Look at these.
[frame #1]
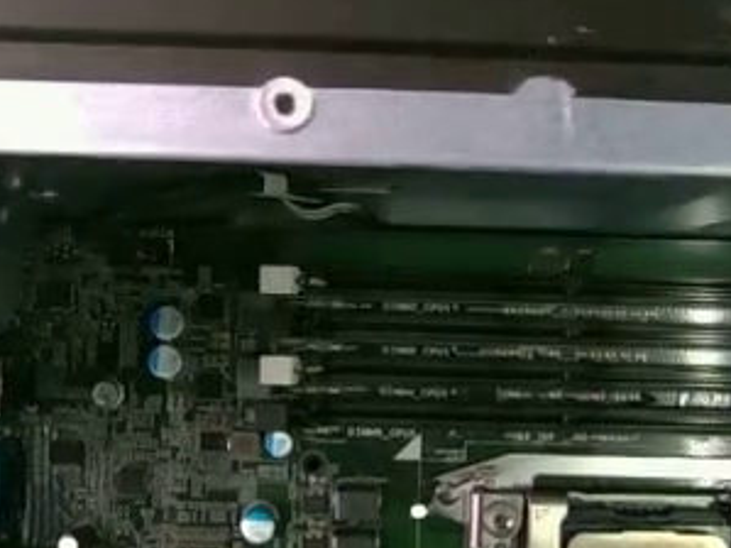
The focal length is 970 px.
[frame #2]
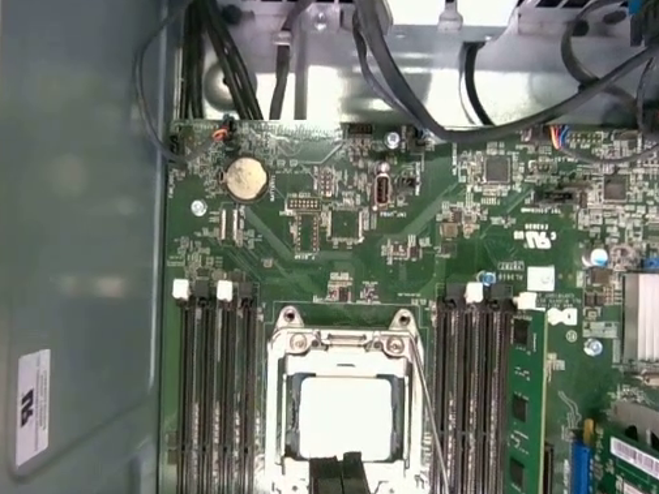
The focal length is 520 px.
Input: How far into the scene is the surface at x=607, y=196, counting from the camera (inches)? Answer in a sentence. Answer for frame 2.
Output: The estimated depth of the surface at x=607, y=196 from the camera is 10.2 in.
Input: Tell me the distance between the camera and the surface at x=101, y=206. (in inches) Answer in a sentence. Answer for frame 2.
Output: The surface at x=101, y=206 has a depth from the camera of 7.3 in.
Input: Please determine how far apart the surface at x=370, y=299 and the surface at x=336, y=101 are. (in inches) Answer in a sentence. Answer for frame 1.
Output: The surface at x=336, y=101 lies at a distance from the surface at x=370, y=299 of about 5.8 in.
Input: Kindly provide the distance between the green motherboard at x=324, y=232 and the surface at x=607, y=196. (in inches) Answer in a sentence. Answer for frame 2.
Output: The actual distance between the green motherboard at x=324, y=232 and the surface at x=607, y=196 is close to 5.5 in.
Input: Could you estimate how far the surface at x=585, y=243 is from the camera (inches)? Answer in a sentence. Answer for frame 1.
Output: The estimated depth of the surface at x=585, y=243 from the camera is 9.3 in.
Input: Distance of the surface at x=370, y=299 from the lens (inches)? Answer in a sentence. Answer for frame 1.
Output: Seen from the camera, the surface at x=370, y=299 lies at a depth of 9.1 in.
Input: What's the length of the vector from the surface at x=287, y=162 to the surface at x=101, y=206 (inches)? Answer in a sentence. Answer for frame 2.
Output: The direct distance between the surface at x=287, y=162 and the surface at x=101, y=206 works out to 3.9 in.
